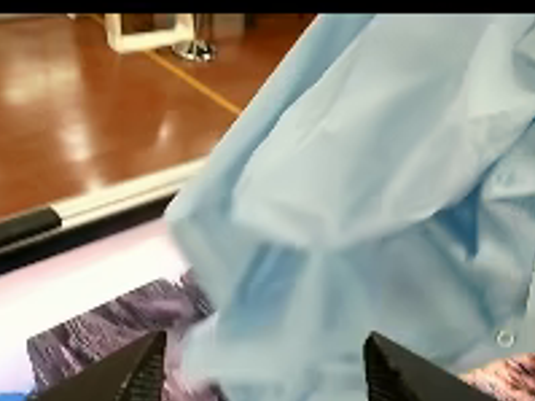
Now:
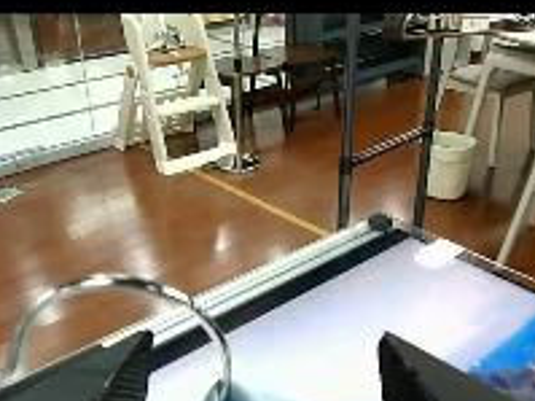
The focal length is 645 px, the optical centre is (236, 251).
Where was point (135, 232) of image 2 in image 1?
[77, 107]
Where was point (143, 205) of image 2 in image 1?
[89, 80]
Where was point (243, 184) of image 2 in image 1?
[196, 73]
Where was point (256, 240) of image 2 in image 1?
[201, 132]
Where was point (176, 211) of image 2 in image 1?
[122, 90]
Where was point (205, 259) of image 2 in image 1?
[146, 144]
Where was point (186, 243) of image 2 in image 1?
[131, 125]
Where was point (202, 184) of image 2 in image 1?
[154, 66]
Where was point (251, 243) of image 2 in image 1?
[196, 134]
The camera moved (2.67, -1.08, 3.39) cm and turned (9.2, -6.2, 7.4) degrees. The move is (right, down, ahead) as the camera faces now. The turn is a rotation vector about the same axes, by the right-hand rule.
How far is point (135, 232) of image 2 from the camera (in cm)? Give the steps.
Match in image 1: (77, 107)
Lens distortion: small
With the camera's turn undone = (77, 107) rotated by (-9.2, 6.2, -7.4) degrees = (142, 231)
Shift in x = 142 - 135 = 7 px, too small to triangulate
Estimated depth ≈ 252.0 cm
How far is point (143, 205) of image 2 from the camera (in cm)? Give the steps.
Match in image 1: (89, 80)
Lens distortion: small
With the camera's turn undone = (89, 80) rotated by (-9.2, 6.2, -7.4) degrees = (151, 204)
Shift in x = 151 - 143 = 8 px, too small to triangulate
Estimated depth ≈ 273.0 cm
